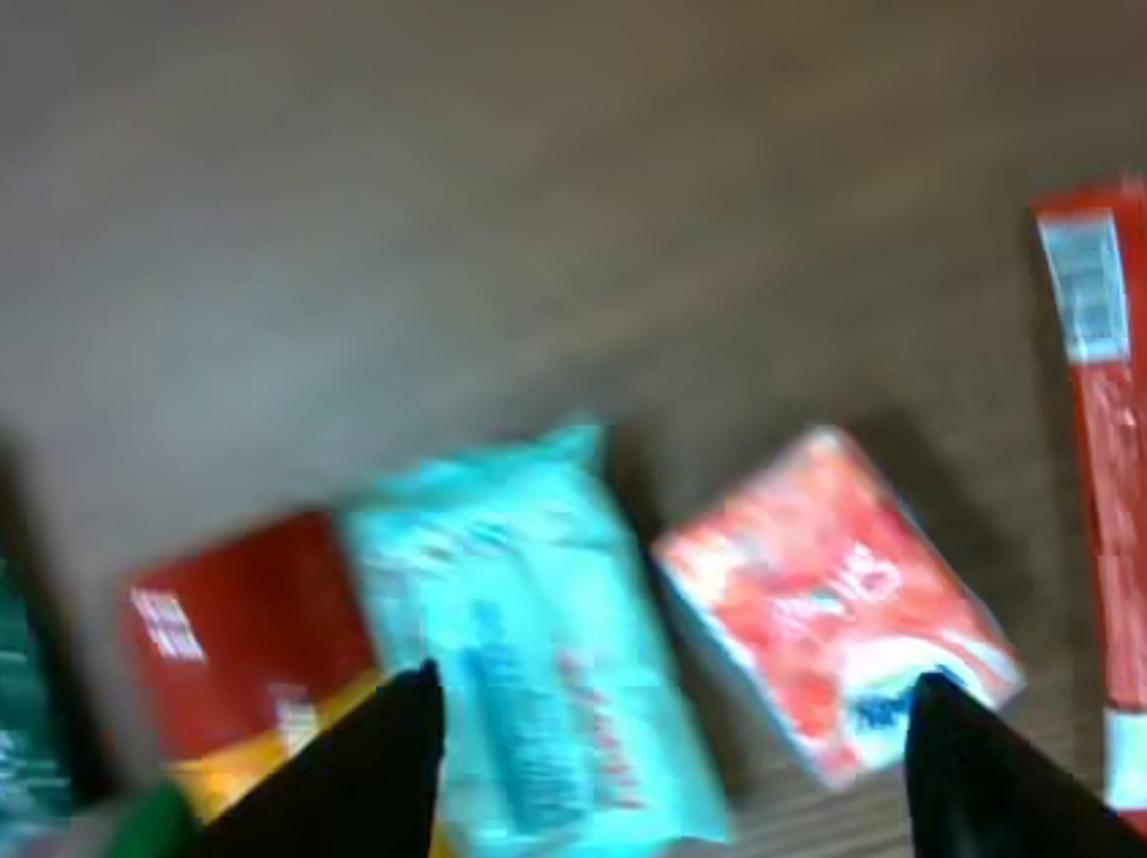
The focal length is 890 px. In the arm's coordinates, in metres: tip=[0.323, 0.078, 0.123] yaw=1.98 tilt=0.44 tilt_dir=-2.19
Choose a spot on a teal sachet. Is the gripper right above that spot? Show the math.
Teal sachet: at (535, 638)
Spot straight below the gripper: (792, 515)
Error right in the image ≈ -0.064 m
Error up in the image ≈ -0.035 m
Image right, in the arm's axes = (cos(yaw), sin(yaw)) = (cos(1.98), sin(1.98)) = (-0.398, 0.917)
Image up, in the arm's axes = (-sin(yaw), cos(yaw)) = (-0.917, -0.398)
Move = error right · image right + error up · image up = -0.064 · (-0.398, 0.917) + (-0.035) · (-0.917, -0.398) = (0.058, -0.045) m
Target = tip + move = (0.323, 0.078) + (0.058, -0.045) = (0.381, 0.033) m
Distance to move = √(0.058² + (-0.045)²) = 0.073 m
Lined up (within 0.02 m)? 0.073 ≥ 0.02, so no
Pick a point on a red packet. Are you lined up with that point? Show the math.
Red packet: at (840, 595)
Spot straight below the gripper: (792, 515)
Error right in the image ≈ 0.012 m
Error up in the image ≈ -0.018 m
Image right, in the arm's axes = (cos(yaw), sin(yaw)) = (cos(1.98), sin(1.98)) = (-0.398, 0.917)
Image up, in the arm's axes = (-sin(yaw), cos(yaw)) = (-0.917, -0.398)
Move = error right · image right + error up · image up = 0.012 · (-0.398, 0.917) + (-0.018) · (-0.917, -0.398) = (0.012, 0.018) m
Target = tip + move = (0.323, 0.078) + (0.012, 0.018) = (0.335, 0.096) m
Distance to move = √(0.012² + 0.018²) = 0.022 m
Lined up (within 0.02 m)? 0.022 ≥ 0.02, so no
